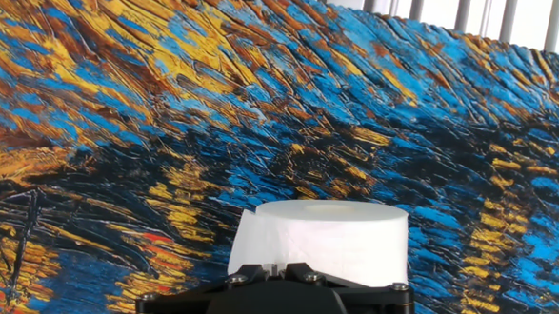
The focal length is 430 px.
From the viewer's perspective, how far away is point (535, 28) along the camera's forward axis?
1.231 feet

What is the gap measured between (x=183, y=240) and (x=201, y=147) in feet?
0.272

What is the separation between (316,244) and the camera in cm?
25.1

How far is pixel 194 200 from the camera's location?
375 millimetres

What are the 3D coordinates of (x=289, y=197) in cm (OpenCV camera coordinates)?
(0.9, 3.5, 37.5)

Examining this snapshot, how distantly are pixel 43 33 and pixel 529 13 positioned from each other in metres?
0.419

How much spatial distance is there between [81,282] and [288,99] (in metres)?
0.240

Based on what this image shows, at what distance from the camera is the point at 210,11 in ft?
1.214

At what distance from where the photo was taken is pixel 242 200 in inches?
14.77

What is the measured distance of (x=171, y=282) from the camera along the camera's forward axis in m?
0.373

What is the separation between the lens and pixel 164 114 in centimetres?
37.2

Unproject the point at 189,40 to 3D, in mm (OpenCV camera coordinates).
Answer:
(-77, -100, 371)

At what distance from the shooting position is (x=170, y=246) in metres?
0.374

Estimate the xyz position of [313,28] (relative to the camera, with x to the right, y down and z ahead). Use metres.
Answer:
(0.030, -0.111, 0.372)

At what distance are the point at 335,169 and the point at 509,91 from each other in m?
0.164

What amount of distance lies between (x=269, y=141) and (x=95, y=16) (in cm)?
18.2

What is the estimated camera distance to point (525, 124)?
37.7cm

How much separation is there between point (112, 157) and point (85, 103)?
52 millimetres
